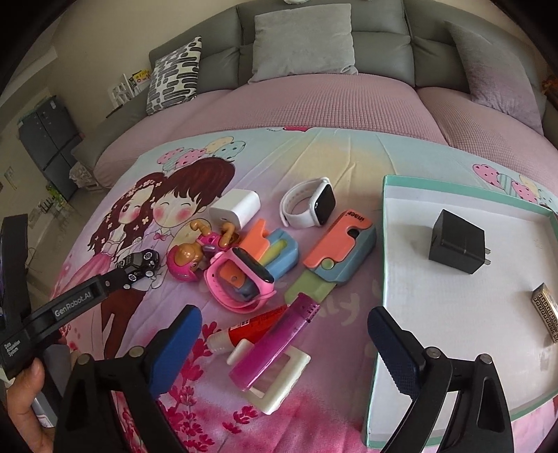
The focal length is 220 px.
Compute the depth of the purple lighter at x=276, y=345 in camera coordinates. 0.131 m
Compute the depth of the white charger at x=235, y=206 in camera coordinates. 0.213 m
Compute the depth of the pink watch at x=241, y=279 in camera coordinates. 0.181 m
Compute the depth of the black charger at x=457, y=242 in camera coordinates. 0.135 m
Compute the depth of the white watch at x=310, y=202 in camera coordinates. 0.193 m
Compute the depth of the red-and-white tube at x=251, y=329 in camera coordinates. 0.151 m
